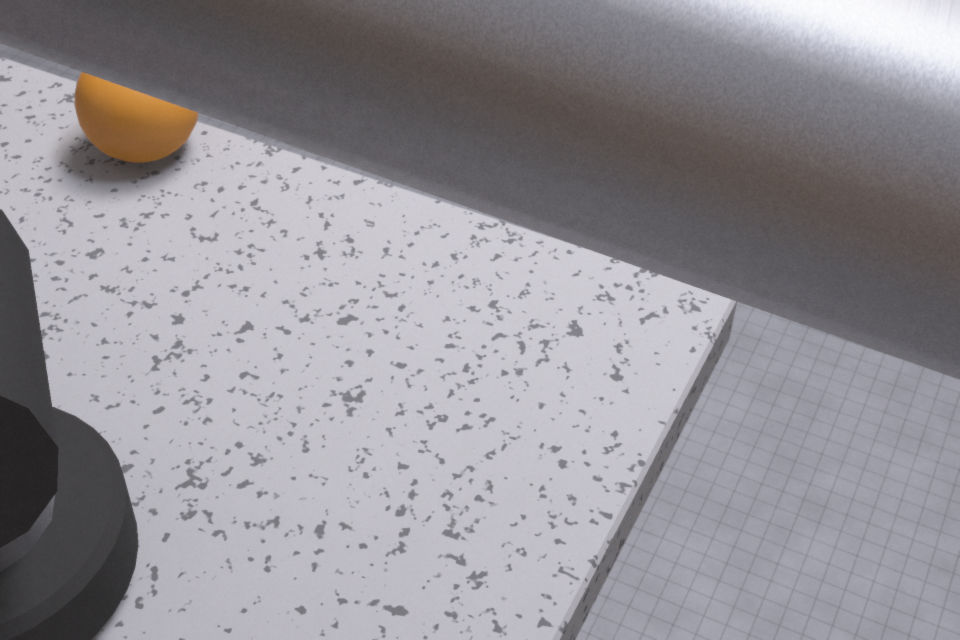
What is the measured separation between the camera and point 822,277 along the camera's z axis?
22.7 cm

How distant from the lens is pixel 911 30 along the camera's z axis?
21.7 centimetres

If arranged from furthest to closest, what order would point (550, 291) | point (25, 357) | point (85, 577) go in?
point (550, 291)
point (85, 577)
point (25, 357)

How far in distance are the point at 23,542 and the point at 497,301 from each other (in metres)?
0.24

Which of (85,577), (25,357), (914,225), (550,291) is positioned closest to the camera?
(914,225)

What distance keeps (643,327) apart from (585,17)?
1.240ft

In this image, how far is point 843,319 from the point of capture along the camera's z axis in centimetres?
23.4

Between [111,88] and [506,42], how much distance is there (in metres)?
0.45

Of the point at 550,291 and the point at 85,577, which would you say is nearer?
the point at 85,577

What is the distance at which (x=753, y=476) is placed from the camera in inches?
55.25

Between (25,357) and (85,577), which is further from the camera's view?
(85,577)

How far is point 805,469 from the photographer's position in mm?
1411

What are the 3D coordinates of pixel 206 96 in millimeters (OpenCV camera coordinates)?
(-52, -42, 250)

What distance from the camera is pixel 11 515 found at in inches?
16.13

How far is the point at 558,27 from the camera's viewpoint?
0.725 feet

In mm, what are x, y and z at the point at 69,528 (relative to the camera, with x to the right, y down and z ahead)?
(-144, 73, 463)

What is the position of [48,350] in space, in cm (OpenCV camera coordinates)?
(-18.7, 1.3, 57.5)

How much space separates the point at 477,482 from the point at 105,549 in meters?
0.14

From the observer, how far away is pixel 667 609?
4.209 feet

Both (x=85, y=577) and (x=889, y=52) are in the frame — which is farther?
(x=85, y=577)

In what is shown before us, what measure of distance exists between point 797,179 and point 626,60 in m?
0.03

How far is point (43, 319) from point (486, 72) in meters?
0.41

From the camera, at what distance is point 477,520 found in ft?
1.68
